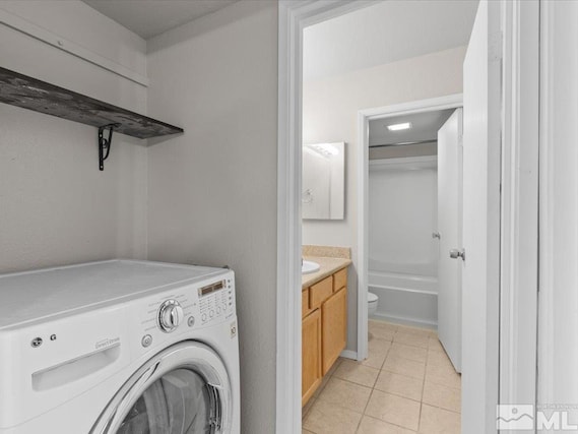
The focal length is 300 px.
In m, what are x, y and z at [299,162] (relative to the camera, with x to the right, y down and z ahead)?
(0.04, -0.22, 1.21)

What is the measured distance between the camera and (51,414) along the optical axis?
56cm

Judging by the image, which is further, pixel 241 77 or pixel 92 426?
pixel 241 77

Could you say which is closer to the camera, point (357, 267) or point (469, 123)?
point (469, 123)

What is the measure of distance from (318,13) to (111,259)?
4.65 ft

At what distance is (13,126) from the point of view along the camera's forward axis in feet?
3.46

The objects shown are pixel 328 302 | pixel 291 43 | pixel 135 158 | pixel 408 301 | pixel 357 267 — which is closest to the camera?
pixel 291 43

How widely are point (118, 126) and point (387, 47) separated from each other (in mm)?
1904

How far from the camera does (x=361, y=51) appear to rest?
7.28ft

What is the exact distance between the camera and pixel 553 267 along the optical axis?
749mm

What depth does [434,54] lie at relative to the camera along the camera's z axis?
7.43ft

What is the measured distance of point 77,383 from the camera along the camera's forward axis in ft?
1.97

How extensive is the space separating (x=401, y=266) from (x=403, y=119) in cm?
188

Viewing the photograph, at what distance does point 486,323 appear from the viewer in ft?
2.93

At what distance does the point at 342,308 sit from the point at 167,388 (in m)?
1.76

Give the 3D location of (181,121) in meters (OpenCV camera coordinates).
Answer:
(-0.53, -0.47, 1.43)

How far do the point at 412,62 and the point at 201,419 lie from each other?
2.62 meters

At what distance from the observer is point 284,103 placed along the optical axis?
46.7 inches

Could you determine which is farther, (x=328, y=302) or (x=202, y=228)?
(x=328, y=302)

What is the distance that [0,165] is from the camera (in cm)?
103

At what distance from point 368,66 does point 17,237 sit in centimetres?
253

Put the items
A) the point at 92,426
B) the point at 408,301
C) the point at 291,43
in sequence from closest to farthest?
the point at 92,426
the point at 291,43
the point at 408,301

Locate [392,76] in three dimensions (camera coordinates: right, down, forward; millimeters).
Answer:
(823, -1121, 2403)
